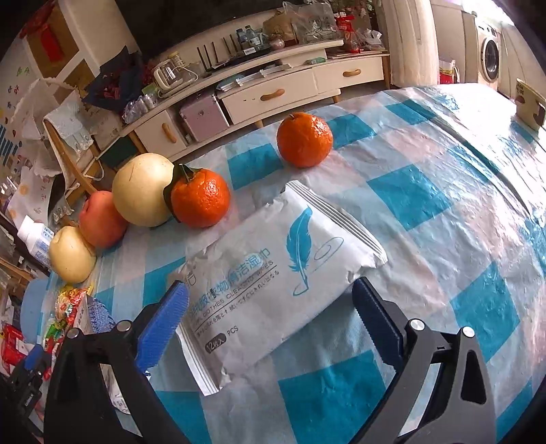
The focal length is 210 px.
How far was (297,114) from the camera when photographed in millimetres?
165

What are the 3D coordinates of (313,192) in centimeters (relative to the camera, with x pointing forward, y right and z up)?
(16.1, 3.4, 2.4)

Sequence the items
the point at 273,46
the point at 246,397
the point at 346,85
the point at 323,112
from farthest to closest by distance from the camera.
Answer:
the point at 346,85, the point at 273,46, the point at 323,112, the point at 246,397

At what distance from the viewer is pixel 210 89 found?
101.5cm

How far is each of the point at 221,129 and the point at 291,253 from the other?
3.835 ft

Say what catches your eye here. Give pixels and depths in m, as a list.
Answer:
- white wipes pack (273, 283): 0.112 m
- television cabinet (300, 85): 1.018 m

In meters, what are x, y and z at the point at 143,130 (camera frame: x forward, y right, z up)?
(0.986, -0.747, 0.544)

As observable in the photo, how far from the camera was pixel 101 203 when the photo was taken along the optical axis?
0.197 m

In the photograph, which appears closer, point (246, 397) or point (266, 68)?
point (246, 397)

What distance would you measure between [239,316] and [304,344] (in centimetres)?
4.1

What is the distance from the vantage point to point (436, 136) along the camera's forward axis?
0.538ft

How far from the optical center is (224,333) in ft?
0.343

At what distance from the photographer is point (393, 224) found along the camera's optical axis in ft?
0.422

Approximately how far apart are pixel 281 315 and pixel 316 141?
0.456 ft

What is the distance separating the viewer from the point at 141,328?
0.211ft

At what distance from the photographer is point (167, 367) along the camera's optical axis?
0.377ft

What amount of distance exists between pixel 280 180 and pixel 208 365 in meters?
0.162

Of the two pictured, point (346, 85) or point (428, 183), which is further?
point (346, 85)
